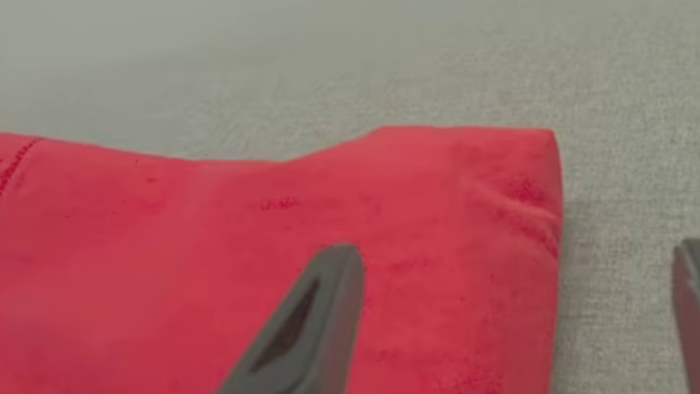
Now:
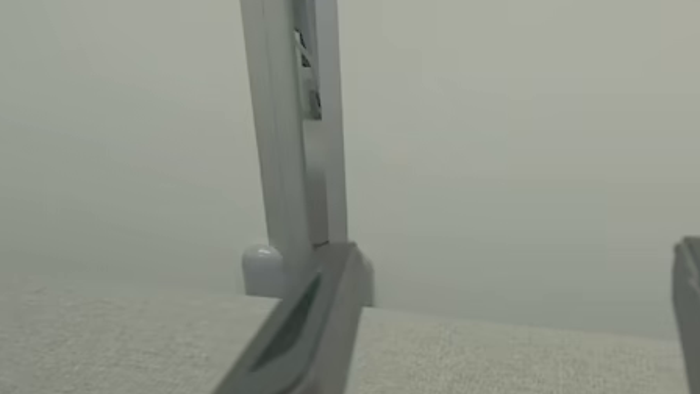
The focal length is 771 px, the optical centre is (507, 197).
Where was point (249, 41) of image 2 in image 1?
out of view
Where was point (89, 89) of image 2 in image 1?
out of view
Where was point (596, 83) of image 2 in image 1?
out of view
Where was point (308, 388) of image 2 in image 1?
on the gripper
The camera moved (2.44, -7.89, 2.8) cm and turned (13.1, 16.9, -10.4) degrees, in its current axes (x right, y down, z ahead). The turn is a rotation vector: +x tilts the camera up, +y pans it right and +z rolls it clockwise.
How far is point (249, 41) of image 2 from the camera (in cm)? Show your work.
Same point in image 1: out of view, so can't triangulate
Depth ≈ 60.9 cm
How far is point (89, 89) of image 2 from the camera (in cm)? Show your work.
Same point in image 1: out of view, so can't triangulate
Depth ≈ 64.1 cm
